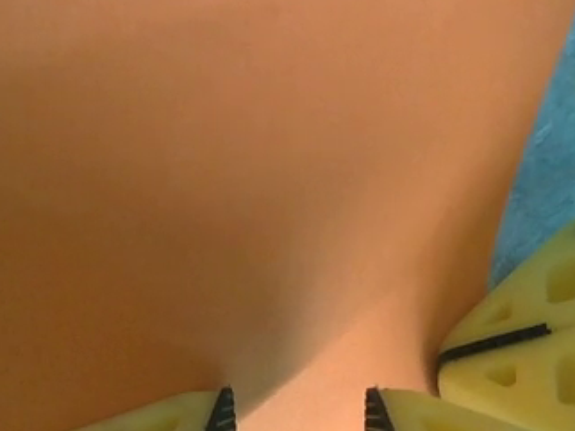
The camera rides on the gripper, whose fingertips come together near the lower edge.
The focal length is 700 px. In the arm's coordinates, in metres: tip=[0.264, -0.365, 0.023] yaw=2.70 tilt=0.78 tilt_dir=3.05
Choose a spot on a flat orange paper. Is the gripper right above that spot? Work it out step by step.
Flat orange paper: at (156, 2)
Spot straight below the gripper: (266, 407)
Offset right in the picture ≈ -0.017 m
Offset up in the picture ≈ 0.055 m
Picture right, in the arm's axes = (cos(yaw), sin(yaw)) = (cos(2.70), sin(2.70)) = (-0.904, 0.427)
Picture up, in the arm's axes = (-sin(yaw), cos(yaw)) = (-0.427, -0.904)
Move = offset right × picture right + offset up × picture up = -0.017 × (-0.904, 0.427) + 0.055 × (-0.427, -0.904) = (-0.008, -0.057) m
Target = tip + move = (0.264, -0.365) + (-0.008, -0.057) = (0.256, -0.422) m
Distance to move = √((-0.008)² + (-0.057)²) = 0.058 m
Lined up (within 0.02 m)? 0.058 ≥ 0.02, so no
